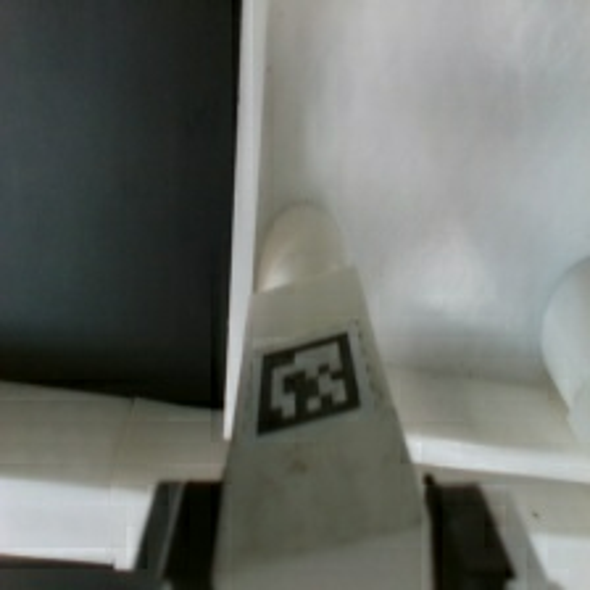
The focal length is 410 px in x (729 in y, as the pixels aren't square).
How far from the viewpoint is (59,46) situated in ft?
0.435

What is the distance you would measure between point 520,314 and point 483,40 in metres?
0.065

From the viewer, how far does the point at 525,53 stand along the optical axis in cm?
13.9

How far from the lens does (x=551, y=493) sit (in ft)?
0.558

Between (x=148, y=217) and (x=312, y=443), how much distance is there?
10.2cm

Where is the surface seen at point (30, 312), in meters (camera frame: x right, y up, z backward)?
(-0.101, -0.005, -0.156)

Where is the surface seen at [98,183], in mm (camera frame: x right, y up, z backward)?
(-69, 21, -145)

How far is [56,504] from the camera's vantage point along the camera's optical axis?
0.145 m

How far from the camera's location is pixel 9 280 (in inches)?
6.00

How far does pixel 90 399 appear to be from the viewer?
0.543ft

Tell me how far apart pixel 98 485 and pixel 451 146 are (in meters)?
0.141

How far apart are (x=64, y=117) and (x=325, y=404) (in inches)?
4.44

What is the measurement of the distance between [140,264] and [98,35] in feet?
0.150

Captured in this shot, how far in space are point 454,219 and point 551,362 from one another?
0.175 ft

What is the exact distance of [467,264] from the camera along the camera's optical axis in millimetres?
158

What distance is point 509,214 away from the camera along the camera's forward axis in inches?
6.07

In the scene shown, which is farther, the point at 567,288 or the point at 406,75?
the point at 567,288

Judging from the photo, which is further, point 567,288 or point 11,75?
point 567,288

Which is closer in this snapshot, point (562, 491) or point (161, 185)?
point (161, 185)

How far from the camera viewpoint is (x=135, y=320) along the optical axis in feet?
0.523

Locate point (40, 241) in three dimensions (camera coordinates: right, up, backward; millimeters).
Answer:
(-92, 10, -149)
